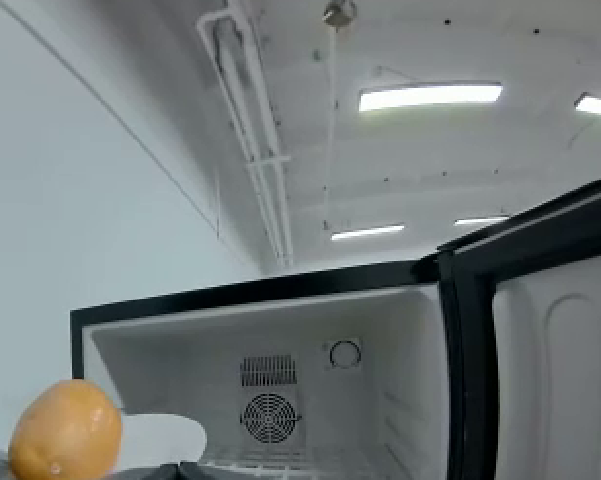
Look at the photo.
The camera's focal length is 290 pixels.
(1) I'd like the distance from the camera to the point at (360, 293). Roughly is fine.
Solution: 0.26 m
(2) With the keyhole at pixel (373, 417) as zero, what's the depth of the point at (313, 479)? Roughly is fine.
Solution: I can't find the keyhole in this picture.
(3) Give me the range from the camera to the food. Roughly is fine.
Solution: 0.11 m
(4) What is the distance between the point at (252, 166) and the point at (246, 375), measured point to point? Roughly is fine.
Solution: 2.28 m
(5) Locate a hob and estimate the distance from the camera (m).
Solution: I can't find the hob in this picture.
